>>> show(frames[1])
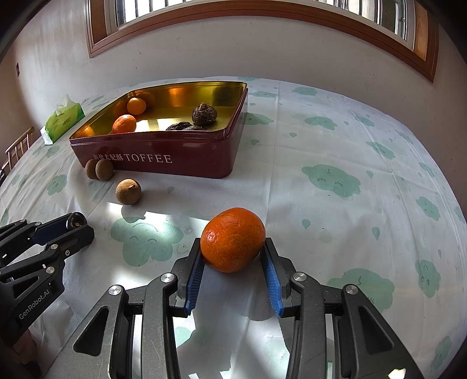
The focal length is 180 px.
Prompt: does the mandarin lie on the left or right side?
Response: Left.

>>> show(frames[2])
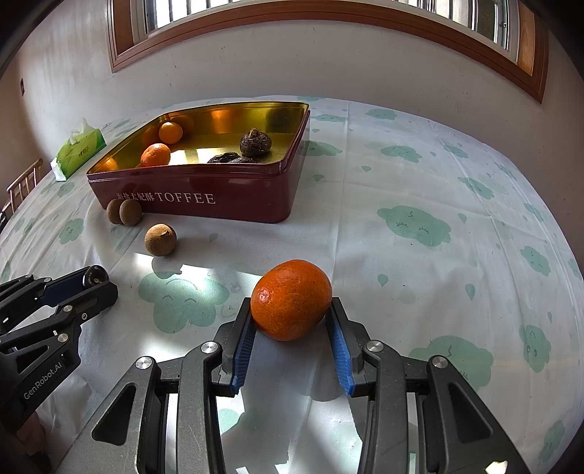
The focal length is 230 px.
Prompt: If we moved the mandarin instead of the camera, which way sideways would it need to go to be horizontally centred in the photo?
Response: Right.

